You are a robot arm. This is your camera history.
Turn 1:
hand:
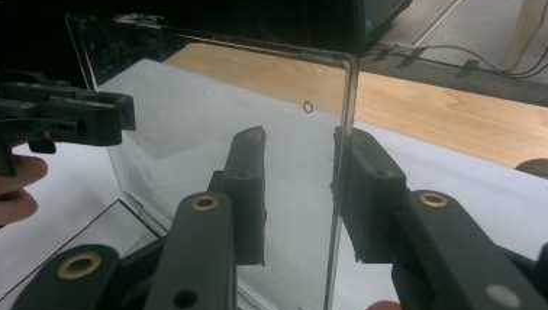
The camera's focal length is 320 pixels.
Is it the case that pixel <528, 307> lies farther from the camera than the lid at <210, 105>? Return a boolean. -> false
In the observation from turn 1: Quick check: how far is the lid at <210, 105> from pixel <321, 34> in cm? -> About 144 centimeters.
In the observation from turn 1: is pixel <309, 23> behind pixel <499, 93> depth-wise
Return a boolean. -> true
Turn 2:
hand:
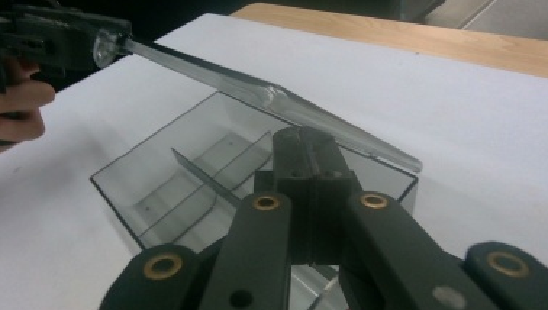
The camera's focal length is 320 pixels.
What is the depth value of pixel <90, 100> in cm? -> Maybe 42 centimeters.
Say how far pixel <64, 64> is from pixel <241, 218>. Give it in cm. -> I get 18 centimeters.
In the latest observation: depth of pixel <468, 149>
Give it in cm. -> Depth: 22 centimeters.
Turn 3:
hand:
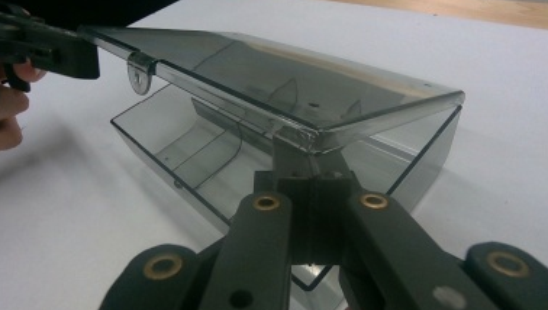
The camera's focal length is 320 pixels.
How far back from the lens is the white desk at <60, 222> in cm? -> The camera is 22 centimeters from the white desk at <60, 222>.
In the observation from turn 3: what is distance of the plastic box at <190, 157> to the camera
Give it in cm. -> Looks like 24 centimeters.
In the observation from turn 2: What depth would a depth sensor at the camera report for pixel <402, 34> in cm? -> The depth is 40 centimeters.
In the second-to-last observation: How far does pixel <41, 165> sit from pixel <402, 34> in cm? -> It's about 45 centimeters.
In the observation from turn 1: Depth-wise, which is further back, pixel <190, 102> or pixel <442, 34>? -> That's pixel <442, 34>.
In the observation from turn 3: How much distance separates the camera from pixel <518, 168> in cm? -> 18 centimeters.
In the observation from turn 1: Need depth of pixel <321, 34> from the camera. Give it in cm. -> About 144 centimeters from the camera.
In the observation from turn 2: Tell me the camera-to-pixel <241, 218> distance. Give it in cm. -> Roughly 7 centimeters from the viewpoint.
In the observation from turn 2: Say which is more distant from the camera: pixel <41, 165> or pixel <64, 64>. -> Pixel <41, 165> is deeper.
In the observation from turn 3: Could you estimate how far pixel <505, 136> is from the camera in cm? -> Around 19 centimeters.
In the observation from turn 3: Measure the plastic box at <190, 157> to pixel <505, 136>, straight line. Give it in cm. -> Just about 21 centimeters.
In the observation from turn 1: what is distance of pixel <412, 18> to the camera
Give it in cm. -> Estimated at 176 centimeters.
